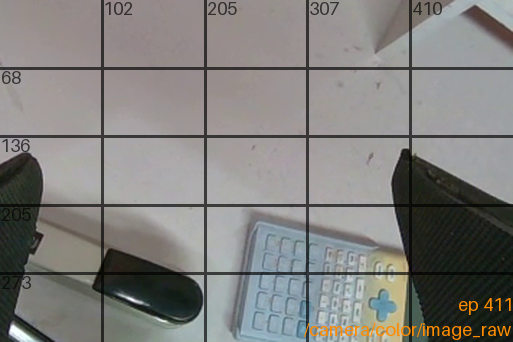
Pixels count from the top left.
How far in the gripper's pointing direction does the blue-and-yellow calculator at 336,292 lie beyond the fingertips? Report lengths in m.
Around 0.066 m
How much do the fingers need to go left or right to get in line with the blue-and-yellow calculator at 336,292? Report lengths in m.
Right: 0.082 m
